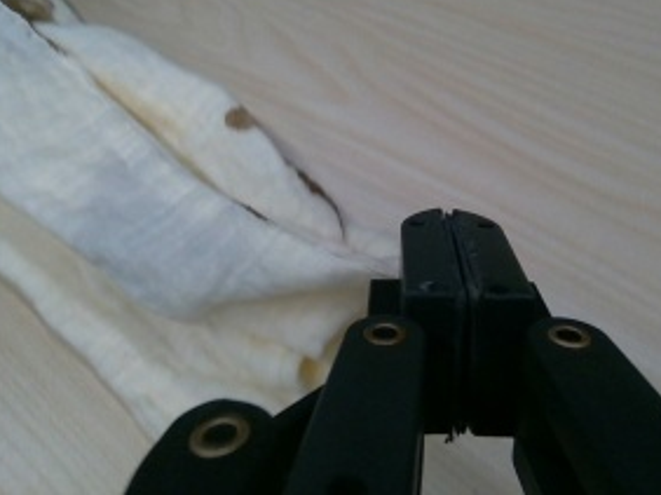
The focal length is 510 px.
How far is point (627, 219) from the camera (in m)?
0.18
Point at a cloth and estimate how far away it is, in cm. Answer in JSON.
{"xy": [101, 172], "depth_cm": 17.0}
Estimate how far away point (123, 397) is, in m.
0.15
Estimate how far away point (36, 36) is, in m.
0.20
